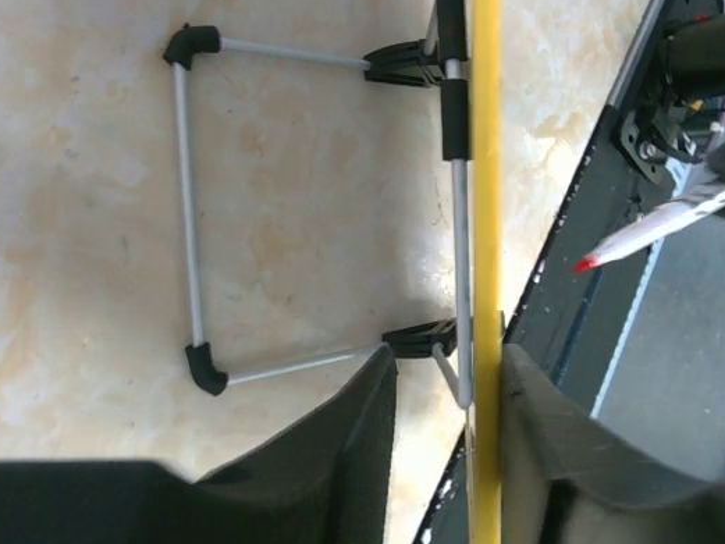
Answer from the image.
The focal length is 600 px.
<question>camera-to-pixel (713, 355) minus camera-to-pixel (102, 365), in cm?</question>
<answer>30.3</answer>
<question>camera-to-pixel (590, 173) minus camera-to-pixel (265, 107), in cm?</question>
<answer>14.1</answer>
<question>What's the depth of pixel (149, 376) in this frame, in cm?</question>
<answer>27.1</answer>
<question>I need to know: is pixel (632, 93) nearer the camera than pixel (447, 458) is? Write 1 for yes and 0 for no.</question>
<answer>0</answer>
